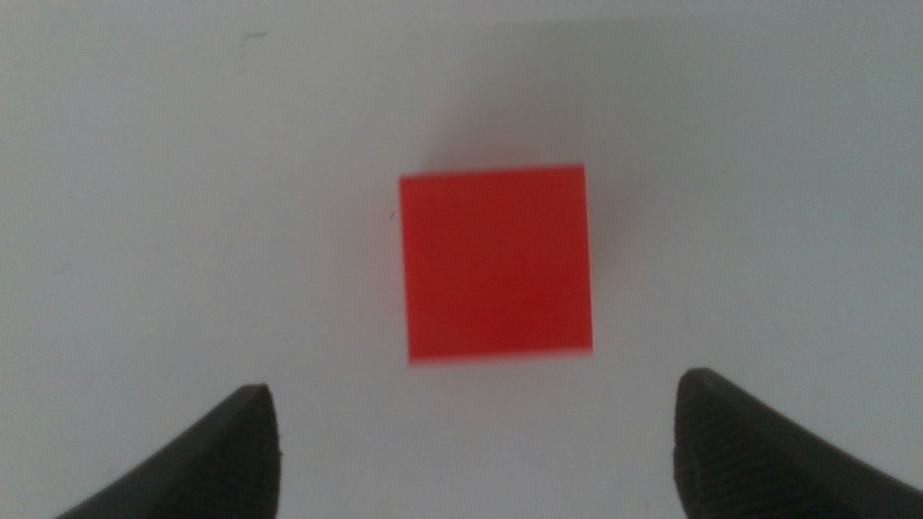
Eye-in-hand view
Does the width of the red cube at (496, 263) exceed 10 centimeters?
nope
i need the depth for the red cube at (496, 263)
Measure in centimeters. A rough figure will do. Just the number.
17
